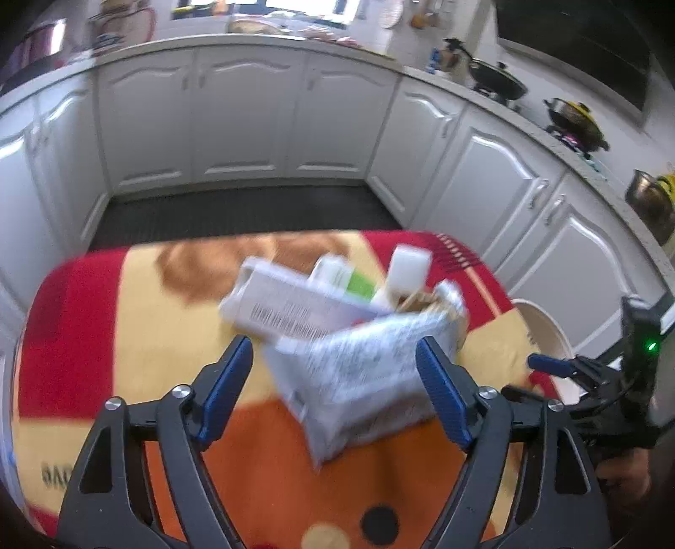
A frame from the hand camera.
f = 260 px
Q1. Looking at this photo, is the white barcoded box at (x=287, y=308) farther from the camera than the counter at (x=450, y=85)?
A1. No

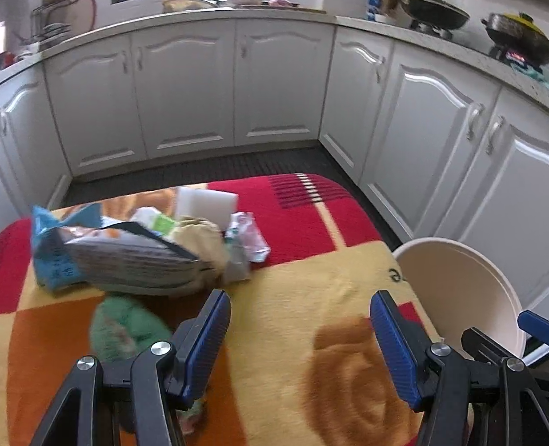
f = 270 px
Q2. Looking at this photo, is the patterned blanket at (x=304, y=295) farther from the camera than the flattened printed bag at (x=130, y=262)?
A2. Yes

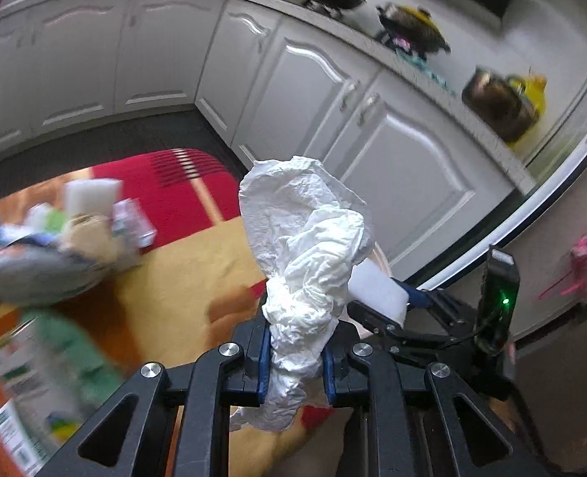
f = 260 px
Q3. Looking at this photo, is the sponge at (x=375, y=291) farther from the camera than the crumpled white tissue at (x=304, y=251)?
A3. Yes

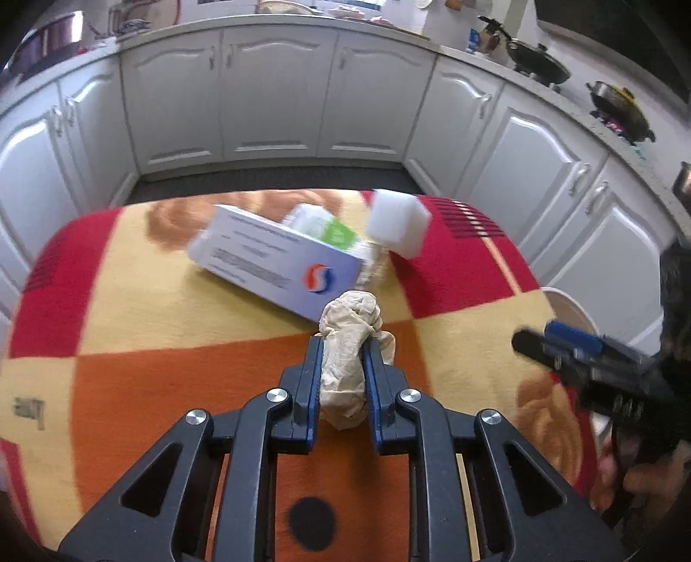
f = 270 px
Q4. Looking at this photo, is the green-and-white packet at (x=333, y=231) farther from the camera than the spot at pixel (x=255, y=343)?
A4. Yes

